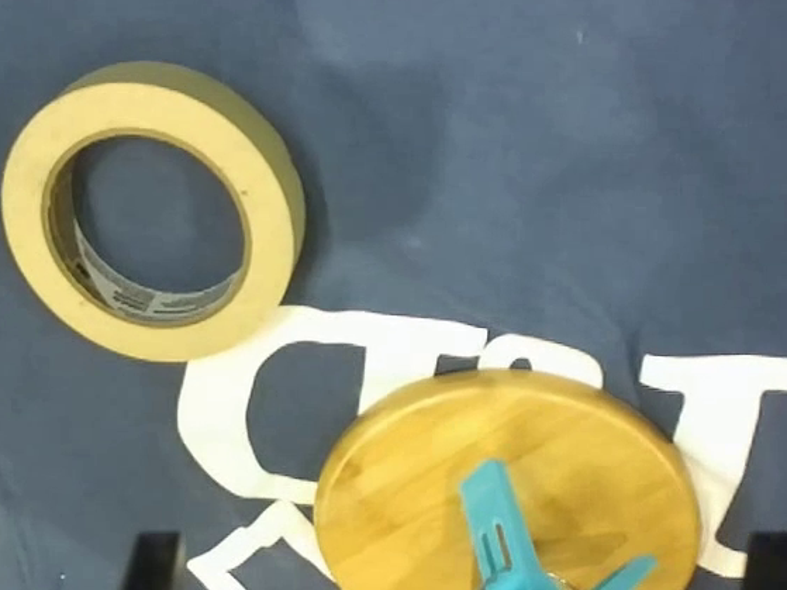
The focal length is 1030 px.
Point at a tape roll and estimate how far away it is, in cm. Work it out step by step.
Location: (135, 99)
Opposite edges: (47, 104), (263, 320)
Size in the image = √((263 − 47)² + (320 − 104)²) = 305 px
Real size ≈ 11.0 cm
Depth = focal length × real size / size in the image = 1030 × 11.0 / 305 = 37.1 cm
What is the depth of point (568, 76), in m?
0.336
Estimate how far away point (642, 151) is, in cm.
34.4
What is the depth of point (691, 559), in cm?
42.1
